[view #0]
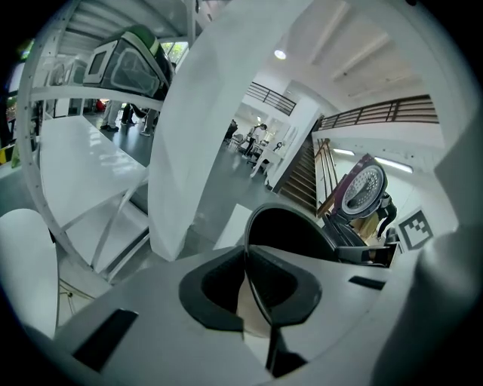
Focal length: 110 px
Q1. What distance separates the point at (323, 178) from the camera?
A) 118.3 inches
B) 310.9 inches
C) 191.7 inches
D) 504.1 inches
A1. A

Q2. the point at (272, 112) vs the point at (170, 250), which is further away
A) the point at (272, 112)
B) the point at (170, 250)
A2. A

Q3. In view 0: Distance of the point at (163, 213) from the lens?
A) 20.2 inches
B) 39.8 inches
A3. A

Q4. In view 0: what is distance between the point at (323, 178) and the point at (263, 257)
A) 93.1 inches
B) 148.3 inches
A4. B

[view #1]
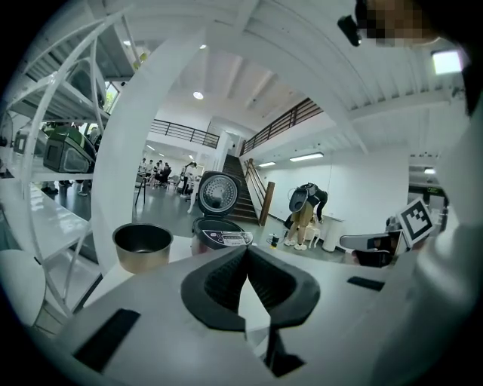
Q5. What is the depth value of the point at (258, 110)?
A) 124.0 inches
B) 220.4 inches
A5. B

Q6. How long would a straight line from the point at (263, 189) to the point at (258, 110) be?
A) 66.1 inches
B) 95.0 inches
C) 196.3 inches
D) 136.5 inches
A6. C

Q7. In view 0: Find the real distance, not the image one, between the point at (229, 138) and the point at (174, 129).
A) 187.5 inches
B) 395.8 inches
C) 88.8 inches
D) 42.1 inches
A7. A

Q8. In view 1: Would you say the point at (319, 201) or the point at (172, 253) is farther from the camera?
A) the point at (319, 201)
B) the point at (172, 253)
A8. A

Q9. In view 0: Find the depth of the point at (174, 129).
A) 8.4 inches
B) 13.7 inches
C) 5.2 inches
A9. B

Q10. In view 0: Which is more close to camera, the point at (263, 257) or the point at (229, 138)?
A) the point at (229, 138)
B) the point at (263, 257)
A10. B

